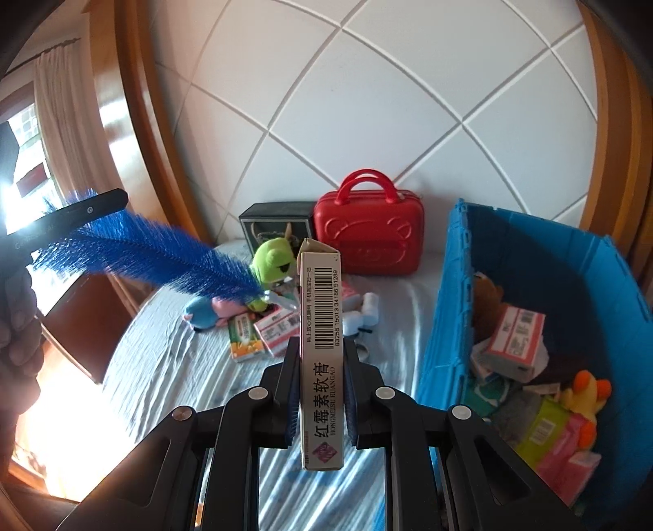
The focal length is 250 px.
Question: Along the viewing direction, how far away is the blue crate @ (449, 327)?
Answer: 248mm

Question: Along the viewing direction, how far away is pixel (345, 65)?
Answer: 511mm

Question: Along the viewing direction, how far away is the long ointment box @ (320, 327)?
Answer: 106mm

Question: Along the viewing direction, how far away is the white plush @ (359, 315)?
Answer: 585mm

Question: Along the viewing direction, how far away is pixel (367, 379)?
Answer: 87mm

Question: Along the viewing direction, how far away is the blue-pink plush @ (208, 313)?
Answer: 654mm

